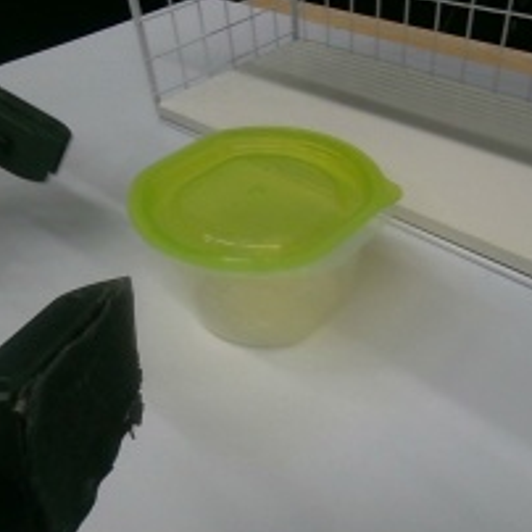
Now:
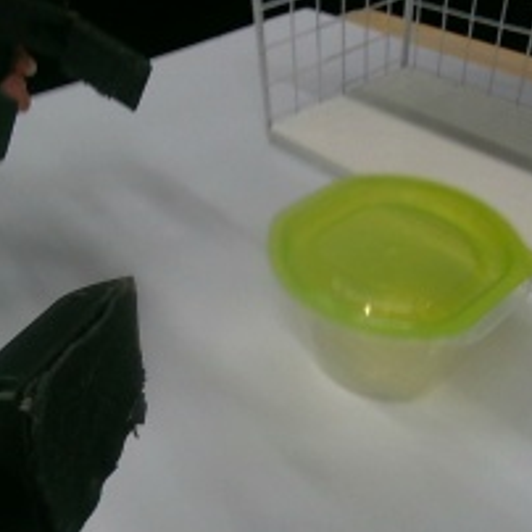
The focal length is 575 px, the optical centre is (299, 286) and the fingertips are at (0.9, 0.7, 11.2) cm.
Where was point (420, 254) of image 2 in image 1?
[286, 198]
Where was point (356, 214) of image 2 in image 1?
[220, 167]
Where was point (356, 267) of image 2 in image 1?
[224, 217]
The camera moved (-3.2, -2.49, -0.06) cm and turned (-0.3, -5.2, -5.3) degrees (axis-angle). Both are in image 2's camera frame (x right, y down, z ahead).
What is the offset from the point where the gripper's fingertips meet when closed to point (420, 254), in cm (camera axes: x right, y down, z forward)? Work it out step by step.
Same point in image 1: (286, 198)
Lens distortion: small
With the camera's turn undone = (286, 198) rotated by (0.3, 5.2, 5.3) degrees = (347, 196)
Disparity in x = 347 - 420 = -73 px
Pixels from centre = 347 - 299 = 48 px
Depth = (focal length * move right - pixels from centre * move ahead) / disparity = (575 * (-3.2) - 48 * (-0.06)) / (-73) = (-1840 - (-2.88)) / (-73) = -1837.12 / (-73) = 25.2 cm
Right of the camera = (x - centre x) * depth / focal length = (420 - 299) * 25.2 / 575 = 5.3 cm
Down from the camera = (y - centre y) * depth / focal length = (254 - 286) * 25.2 / 575 = -1.4 cm
From the fingertips = (right, down, depth) - fingertips = (5.3, -1.4, 25.2) - (0.9, 0.7, 11.2) = (4.4, -2.1, 14.0) cm
If I closed now, would that point be between the fingertips? no
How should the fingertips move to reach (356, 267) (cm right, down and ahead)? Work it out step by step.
Same point in image 1: (224, 217)
Lens distortion: small
With the camera's turn undone = (224, 217) rotated by (0.3, 5.2, 5.3) degrees = (283, 210)
Disparity in x = 283 - 356 = -73 px
Pixels from centre = 283 - 299 = -16 px
Depth = (focal length * move right - pixels from centre * move ahead) / disparity = (575 * (-3.2) - (-16) * (-0.06)) / (-73) = (-1840 - 0.96) / (-73) = -1840.96 / (-73) = 25.2 cm
Right of the camera = (x - centre x) * depth / focal length = (356 - 299) * 25.2 / 575 = 2.5 cm
Down from the camera = (y - centre y) * depth / focal length = (267 - 286) * 25.2 / 575 = -0.8 cm
From the fingertips = (right, down, depth) - fingertips = (2.5, -0.8, 25.2) - (0.9, 0.7, 11.2) = (1.6, -1.5, 14.0) cm
If I closed now, would that point be between the fingertips? no
